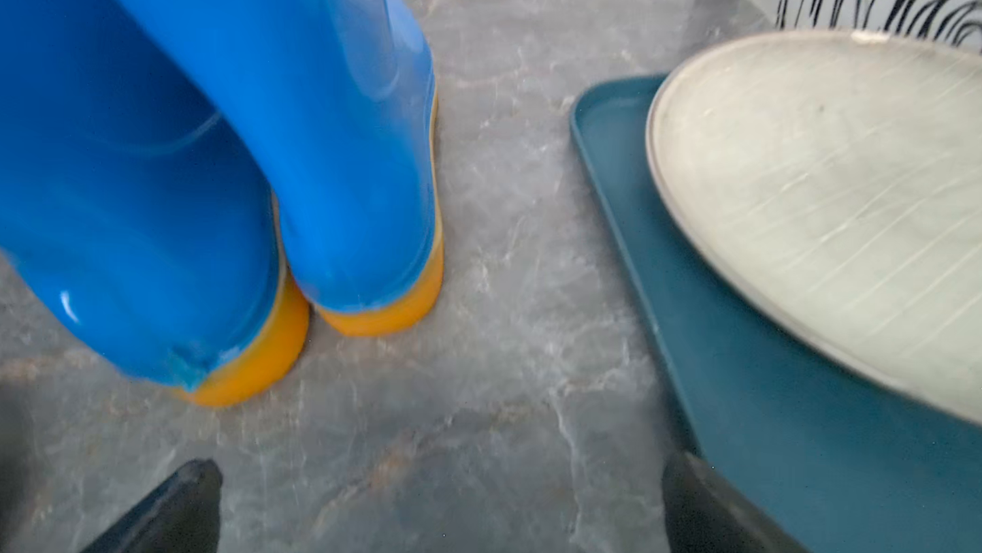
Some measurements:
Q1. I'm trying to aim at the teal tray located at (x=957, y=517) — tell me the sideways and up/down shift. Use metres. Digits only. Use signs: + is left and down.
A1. [-0.151, 0.045]

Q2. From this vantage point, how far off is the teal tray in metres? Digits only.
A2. 0.134

